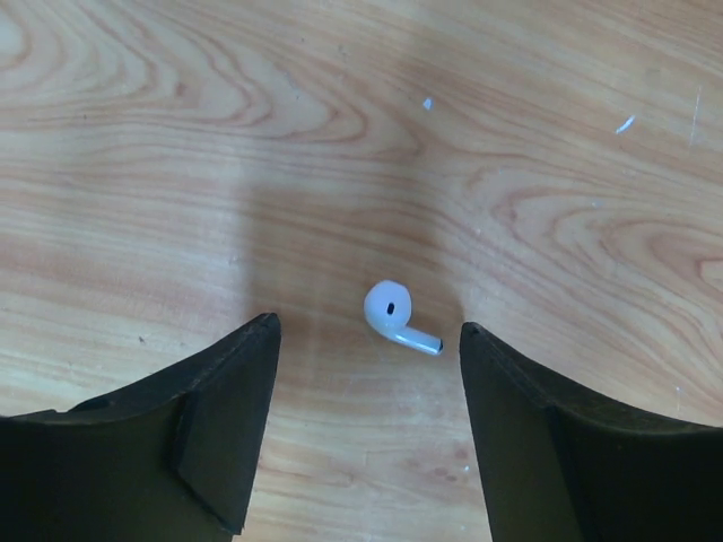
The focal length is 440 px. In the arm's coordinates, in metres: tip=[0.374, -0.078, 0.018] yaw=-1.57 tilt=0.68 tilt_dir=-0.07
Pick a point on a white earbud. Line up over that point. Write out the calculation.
White earbud: pixel (388, 304)
Going straight down, the gripper lands at: (365, 326)
Gap right in the image ≈ 0.006 m
Gap up in the image ≈ 0.010 m
Image right, in the arm's axes = (cos(yaw), sin(yaw)) = (cos(-1.57), sin(-1.57)) = (0.001, -1.000)
Image up, in the arm's axes = (-sin(yaw), cos(yaw)) = (1.000, 0.001)
Move = gap right × image right + gap up × image up = 0.006 × (0.001, -1.000) + 0.010 × (1.000, 0.001) = (0.010, -0.006) m
Target = tip + move = (0.374, -0.078) + (0.010, -0.006) = (0.384, -0.084) m
Distance to move = √(0.010² + (-0.006)²) = 0.012 m
Lined up before the move (within 0.02 m)? 0.012 < 0.02, so yes
